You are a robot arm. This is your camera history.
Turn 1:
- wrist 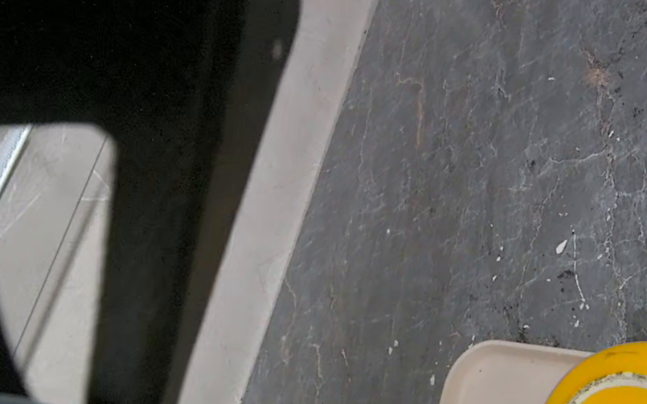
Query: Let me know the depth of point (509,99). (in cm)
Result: That's 44.3 centimetres.
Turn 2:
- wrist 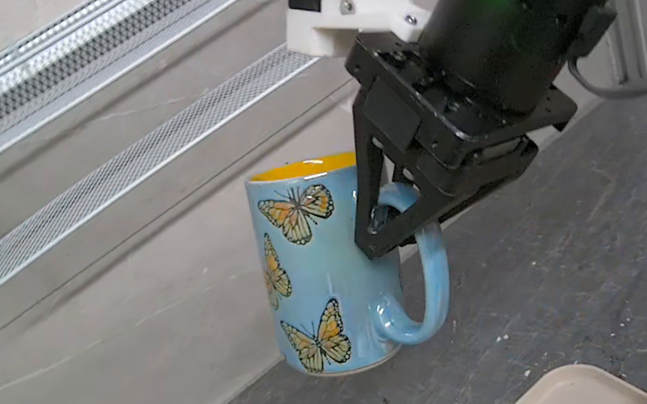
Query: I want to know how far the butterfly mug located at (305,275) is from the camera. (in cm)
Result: Roughly 29.9 centimetres from the viewpoint.
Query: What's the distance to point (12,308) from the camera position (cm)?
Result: Looks like 57.2 centimetres.
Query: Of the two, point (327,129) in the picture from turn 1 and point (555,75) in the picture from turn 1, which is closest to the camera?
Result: Point (555,75) in the picture from turn 1 is the nearer one.
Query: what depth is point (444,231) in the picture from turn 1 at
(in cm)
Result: 43.5 centimetres.
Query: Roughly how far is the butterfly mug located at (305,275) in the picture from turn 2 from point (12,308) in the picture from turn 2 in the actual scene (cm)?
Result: Roughly 42.9 centimetres in a straight line.
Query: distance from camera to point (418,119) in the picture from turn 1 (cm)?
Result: About 53.6 centimetres from the camera.
